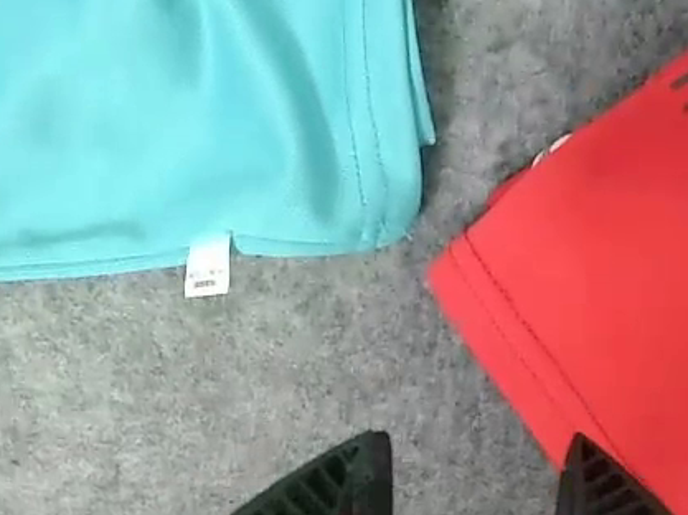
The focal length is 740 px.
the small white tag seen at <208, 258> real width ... 0.012 meters
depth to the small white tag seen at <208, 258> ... 0.217 meters
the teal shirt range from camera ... 0.195 meters
